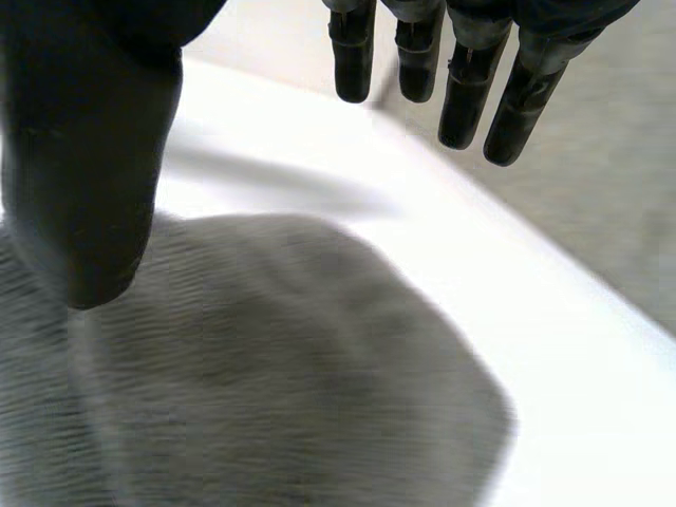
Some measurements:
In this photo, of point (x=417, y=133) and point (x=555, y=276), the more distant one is point (x=417, y=133).
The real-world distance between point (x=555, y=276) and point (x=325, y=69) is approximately 57.9 centimetres.
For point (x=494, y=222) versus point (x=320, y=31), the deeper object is point (x=320, y=31).
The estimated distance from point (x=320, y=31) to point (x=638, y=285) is 68.5 centimetres.
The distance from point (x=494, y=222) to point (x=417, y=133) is 32.2 centimetres.
